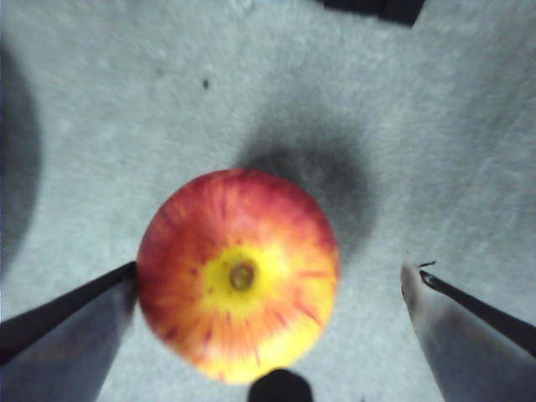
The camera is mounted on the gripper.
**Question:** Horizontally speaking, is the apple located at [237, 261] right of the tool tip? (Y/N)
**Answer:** N

